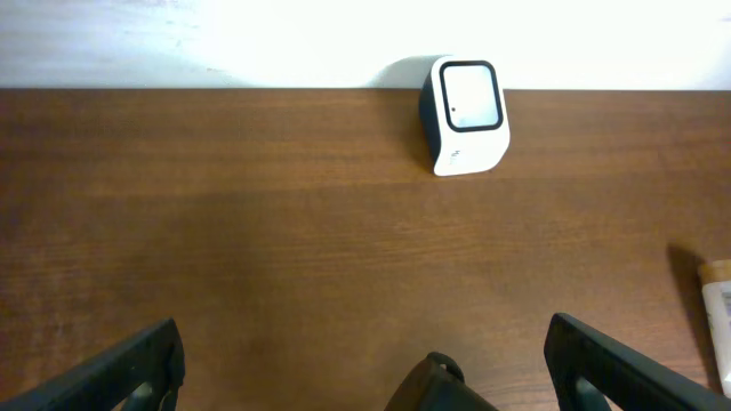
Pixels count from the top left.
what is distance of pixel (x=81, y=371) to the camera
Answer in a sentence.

The camera is 71 mm from pixel (x=81, y=371).

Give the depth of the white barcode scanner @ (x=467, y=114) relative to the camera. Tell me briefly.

Depth: 442 mm.

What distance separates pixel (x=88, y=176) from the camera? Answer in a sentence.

The depth is 410 mm.

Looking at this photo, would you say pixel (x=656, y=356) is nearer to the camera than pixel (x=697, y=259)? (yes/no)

yes

